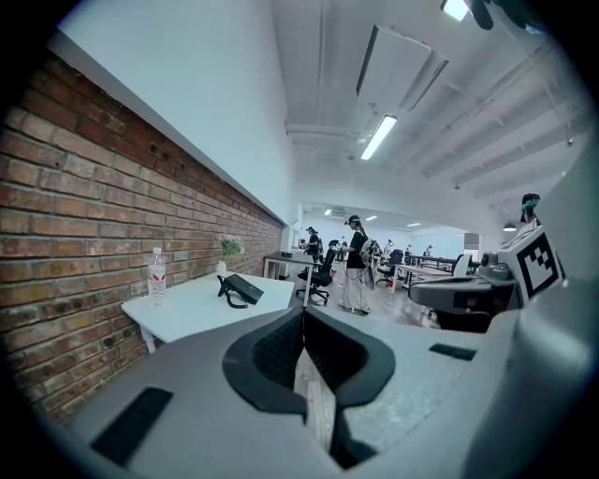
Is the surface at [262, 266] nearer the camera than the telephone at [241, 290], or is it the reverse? the telephone at [241, 290]
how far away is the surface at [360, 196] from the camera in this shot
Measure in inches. 137.4 inches
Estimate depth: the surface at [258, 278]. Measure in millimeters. 1056 millimeters
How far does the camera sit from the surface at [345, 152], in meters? 2.775 meters
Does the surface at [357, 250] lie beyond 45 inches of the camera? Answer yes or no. yes
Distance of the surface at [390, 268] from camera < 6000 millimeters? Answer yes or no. yes
